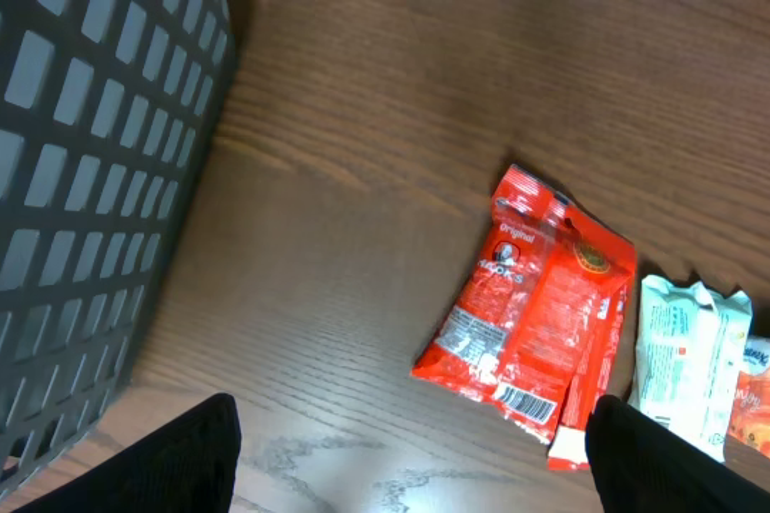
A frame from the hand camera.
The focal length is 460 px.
Should you shift left or right to be lined up with the red snack packet at [515, 334]?
A: right
B: left
Answer: A
Going 0.08 m along the direction the fingers point: short of the red snack packet at [515, 334] still?
A: Yes
B: No
Answer: A
